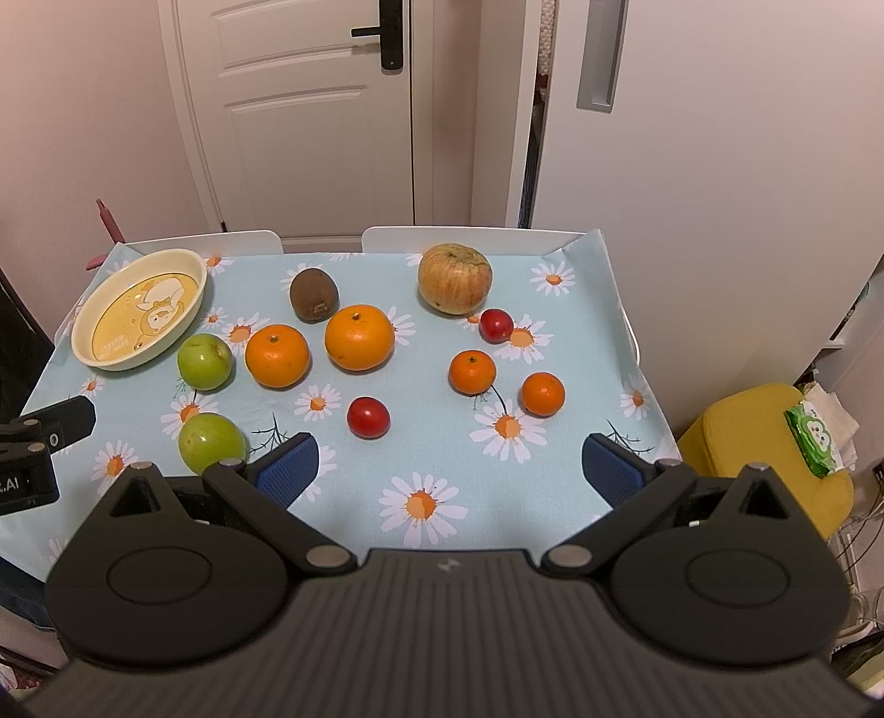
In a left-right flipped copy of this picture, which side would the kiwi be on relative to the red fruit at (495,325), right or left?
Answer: right
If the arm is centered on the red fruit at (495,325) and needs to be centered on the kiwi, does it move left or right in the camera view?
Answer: left
